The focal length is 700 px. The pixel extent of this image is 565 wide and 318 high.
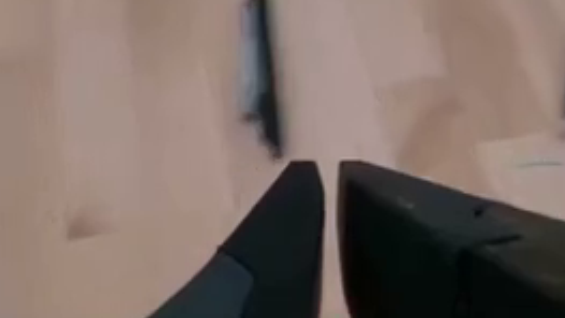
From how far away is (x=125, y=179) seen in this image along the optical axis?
40.4cm

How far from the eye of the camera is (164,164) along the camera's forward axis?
0.407 metres

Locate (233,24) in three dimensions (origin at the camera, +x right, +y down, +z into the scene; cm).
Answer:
(-3.2, -8.7, 44.0)

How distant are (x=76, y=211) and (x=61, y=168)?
0.029 m

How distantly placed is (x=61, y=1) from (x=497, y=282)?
0.435 m

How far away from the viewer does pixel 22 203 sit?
399mm

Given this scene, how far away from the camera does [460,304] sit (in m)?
0.069

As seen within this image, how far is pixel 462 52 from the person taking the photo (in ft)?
1.416

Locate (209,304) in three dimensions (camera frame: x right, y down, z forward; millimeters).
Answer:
(-7, 13, 65)

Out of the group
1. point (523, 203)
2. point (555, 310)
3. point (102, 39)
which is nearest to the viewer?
point (555, 310)

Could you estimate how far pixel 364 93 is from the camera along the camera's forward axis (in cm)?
42.2

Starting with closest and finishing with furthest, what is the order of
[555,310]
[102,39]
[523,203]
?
[555,310], [523,203], [102,39]

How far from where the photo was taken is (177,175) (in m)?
0.404

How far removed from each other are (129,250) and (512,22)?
272 mm

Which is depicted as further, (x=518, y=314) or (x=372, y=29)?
(x=372, y=29)

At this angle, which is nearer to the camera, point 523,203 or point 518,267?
point 518,267

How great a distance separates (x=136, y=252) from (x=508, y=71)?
9.64 inches

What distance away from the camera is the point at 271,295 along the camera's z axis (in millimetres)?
67

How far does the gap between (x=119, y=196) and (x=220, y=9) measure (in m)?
0.137

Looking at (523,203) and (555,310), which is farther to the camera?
(523,203)

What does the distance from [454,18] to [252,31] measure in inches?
5.09

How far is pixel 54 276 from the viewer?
0.384m

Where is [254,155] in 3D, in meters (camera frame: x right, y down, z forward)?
(-0.017, -0.003, 0.408)
